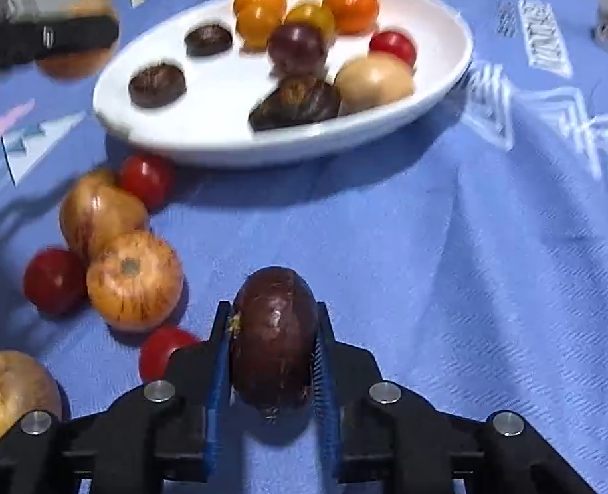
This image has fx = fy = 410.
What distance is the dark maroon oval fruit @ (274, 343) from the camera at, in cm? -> 10.2
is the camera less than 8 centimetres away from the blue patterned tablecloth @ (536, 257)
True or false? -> false
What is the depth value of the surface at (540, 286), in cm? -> 14.4
